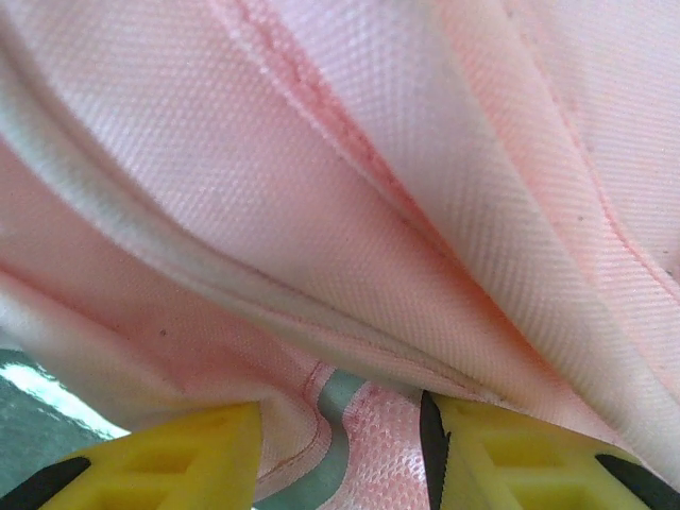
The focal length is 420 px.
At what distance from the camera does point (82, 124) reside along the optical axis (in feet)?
0.247

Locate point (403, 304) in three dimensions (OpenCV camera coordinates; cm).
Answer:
(1.5, 1.0, 8.9)

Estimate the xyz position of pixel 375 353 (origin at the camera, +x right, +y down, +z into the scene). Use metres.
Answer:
(0.009, 0.022, 0.095)

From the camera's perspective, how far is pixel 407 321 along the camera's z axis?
89 mm

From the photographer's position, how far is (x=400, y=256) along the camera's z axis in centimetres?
9.0

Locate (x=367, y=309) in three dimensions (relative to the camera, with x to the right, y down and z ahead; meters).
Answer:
(0.007, 0.012, 0.090)

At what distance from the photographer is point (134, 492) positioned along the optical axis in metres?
0.071

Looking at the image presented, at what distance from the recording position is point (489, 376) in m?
0.095

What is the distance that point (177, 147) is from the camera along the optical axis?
0.250 ft

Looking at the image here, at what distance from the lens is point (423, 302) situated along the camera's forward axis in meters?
0.089

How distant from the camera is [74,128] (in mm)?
75

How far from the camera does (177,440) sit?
0.285ft
